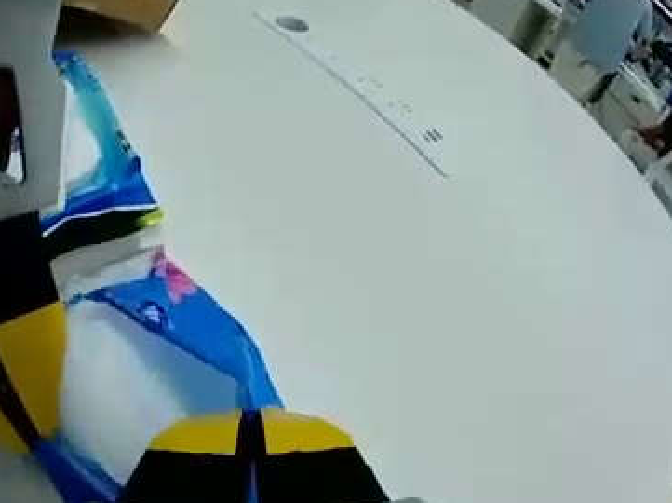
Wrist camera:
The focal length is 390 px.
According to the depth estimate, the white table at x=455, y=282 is 26 centimeters from the camera.
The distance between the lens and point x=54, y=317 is 8 centimeters.
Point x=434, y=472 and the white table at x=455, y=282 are 13 centimeters apart.
